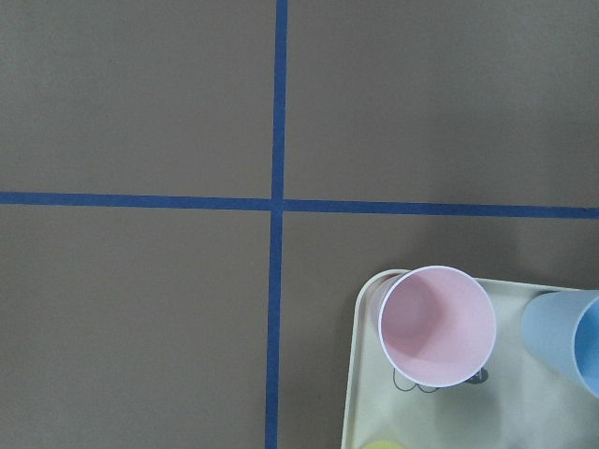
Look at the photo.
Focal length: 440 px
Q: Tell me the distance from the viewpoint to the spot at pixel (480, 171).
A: 373 mm.
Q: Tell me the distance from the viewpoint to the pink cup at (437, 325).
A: 349 mm.
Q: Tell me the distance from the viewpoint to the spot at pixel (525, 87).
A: 380 mm.
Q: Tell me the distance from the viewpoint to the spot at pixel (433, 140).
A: 373 mm.
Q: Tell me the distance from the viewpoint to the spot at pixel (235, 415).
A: 349 mm.
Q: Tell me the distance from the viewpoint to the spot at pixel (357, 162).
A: 368 mm.
